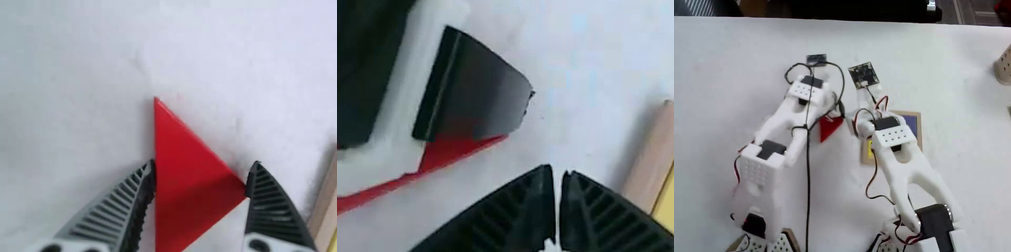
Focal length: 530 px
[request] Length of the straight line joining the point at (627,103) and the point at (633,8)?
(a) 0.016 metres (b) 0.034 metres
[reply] b
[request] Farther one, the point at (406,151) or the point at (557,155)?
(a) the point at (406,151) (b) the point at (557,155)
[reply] b
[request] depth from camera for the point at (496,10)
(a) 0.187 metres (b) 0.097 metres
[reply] a
